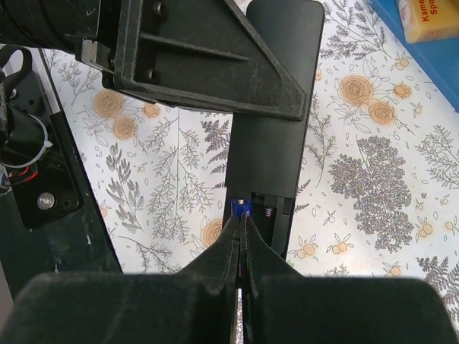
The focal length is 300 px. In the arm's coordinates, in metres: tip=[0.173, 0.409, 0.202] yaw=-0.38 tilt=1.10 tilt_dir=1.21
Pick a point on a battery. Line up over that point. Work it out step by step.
Battery: at (240, 205)
Going straight down, the gripper lands at: (250, 240)
Gap right in the image ≈ -0.001 m
Gap up in the image ≈ 0.009 m
Image right, in the arm's axes = (cos(yaw), sin(yaw)) = (cos(-0.38), sin(-0.38)) = (0.929, -0.371)
Image up, in the arm's axes = (-sin(yaw), cos(yaw)) = (0.371, 0.929)
Move = gap right × image right + gap up × image up = -0.001 × (0.929, -0.371) + 0.009 × (0.371, 0.929) = (0.002, 0.009) m
Target = tip + move = (0.173, 0.409) + (0.002, 0.009) = (0.175, 0.418) m
Distance to move = √(0.002² + 0.009²) = 0.009 m
Lined up already (within 0.02 m)? 0.009 < 0.02, so yes
